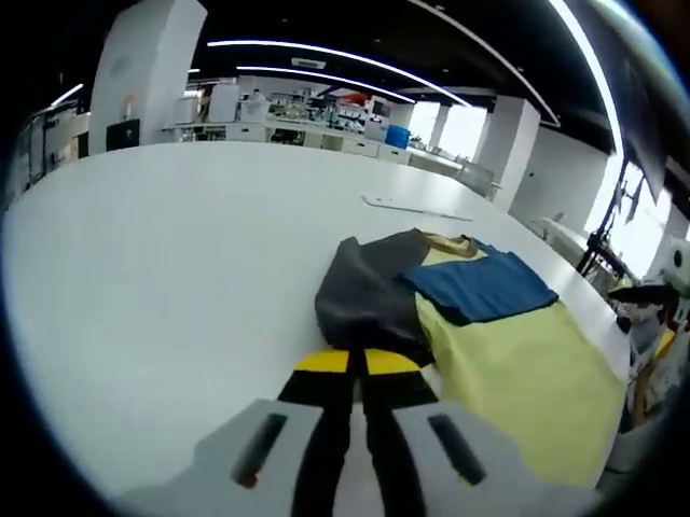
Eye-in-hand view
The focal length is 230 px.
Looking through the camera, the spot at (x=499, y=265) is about 33 cm away.
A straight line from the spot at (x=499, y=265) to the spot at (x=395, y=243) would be 19 cm long.
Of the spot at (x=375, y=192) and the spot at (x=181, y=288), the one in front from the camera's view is the spot at (x=181, y=288).
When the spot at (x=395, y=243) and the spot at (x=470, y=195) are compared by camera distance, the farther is the spot at (x=470, y=195).
